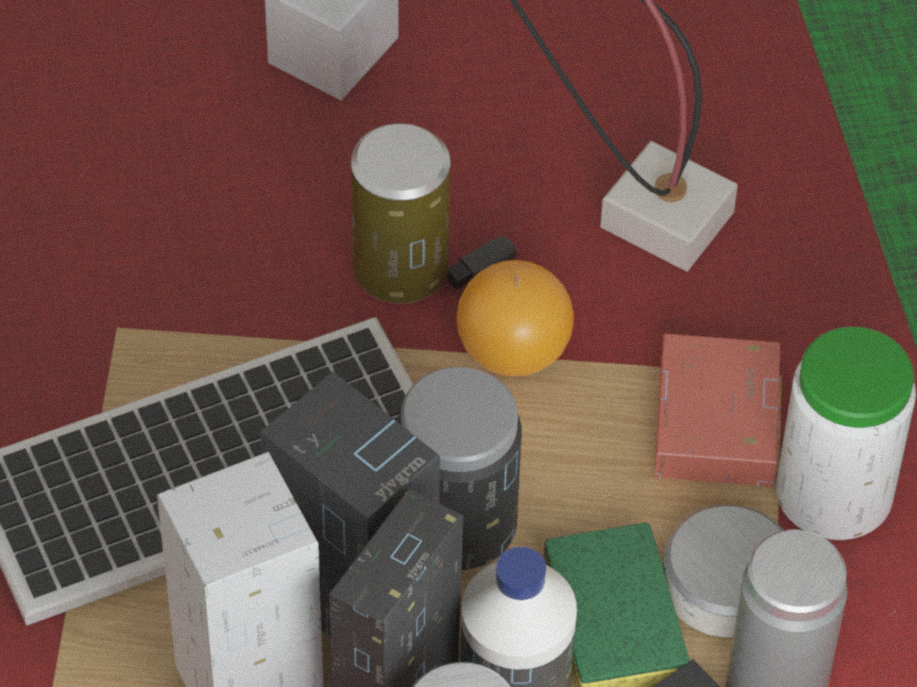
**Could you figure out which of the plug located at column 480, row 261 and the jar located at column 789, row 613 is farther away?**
plug

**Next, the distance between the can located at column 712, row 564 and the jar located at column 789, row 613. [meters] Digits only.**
0.16

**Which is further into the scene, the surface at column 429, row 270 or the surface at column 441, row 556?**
surface at column 429, row 270

